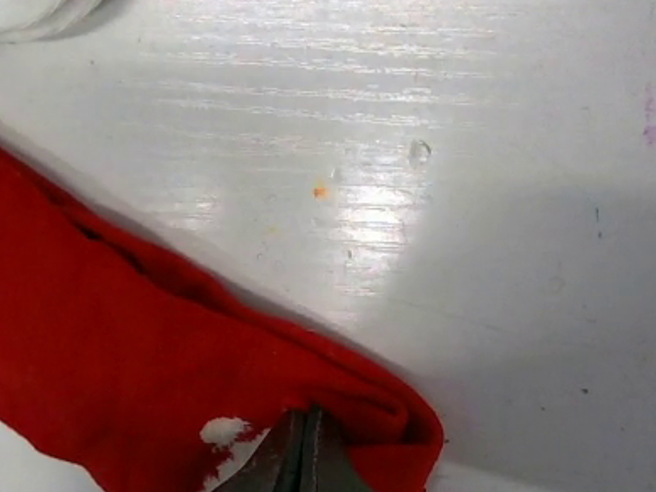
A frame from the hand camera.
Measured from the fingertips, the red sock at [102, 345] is 53 millimeters away.
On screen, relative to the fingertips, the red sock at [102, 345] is higher.
